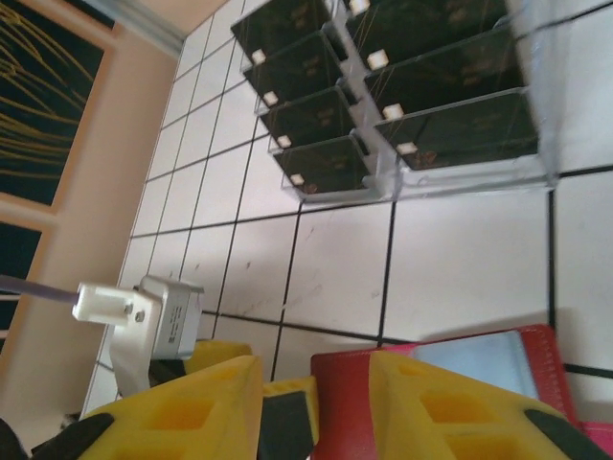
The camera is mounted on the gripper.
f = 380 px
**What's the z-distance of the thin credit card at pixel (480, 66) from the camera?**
Around 0.189 meters

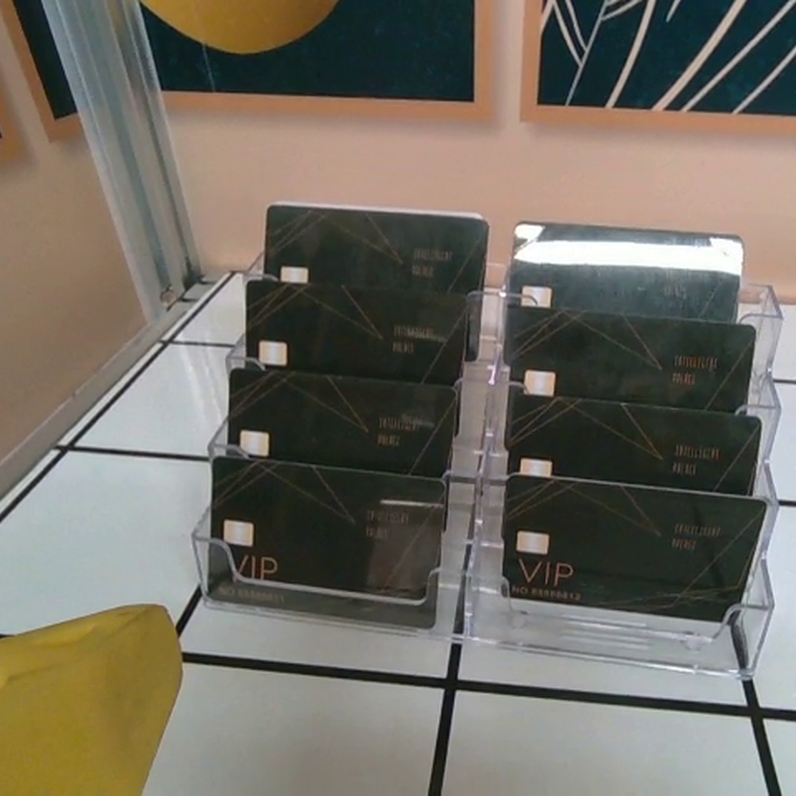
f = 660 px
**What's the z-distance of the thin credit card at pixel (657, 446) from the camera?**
Around 0.228 meters

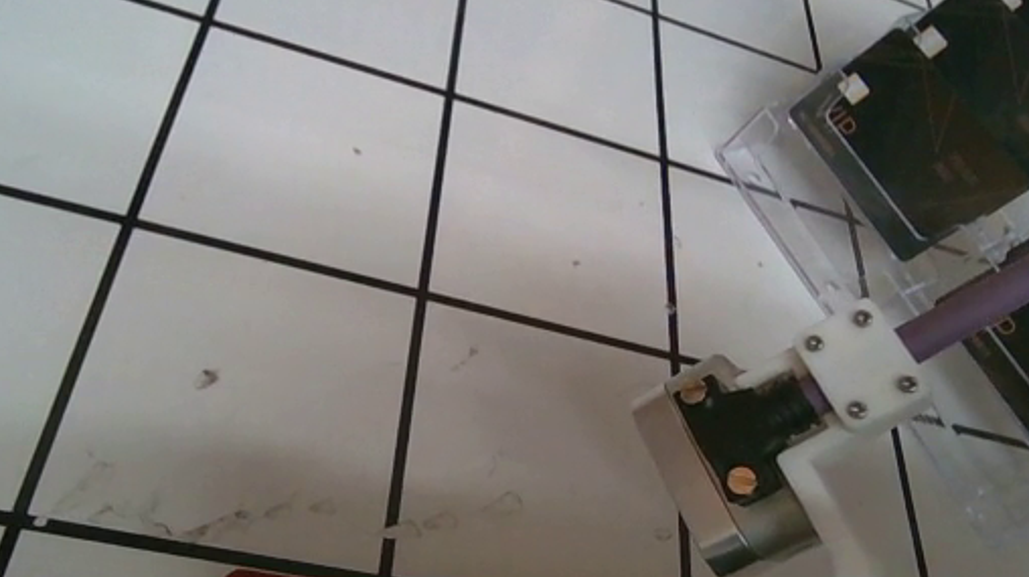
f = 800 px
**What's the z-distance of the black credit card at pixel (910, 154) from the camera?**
Around 0.333 meters

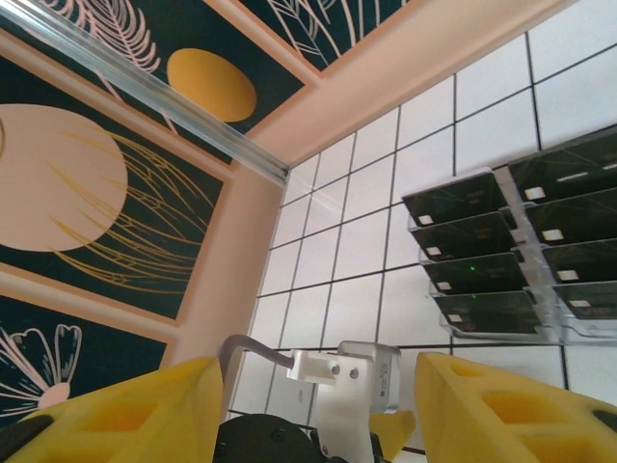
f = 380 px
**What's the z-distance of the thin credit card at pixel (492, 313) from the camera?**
Around 0.332 meters

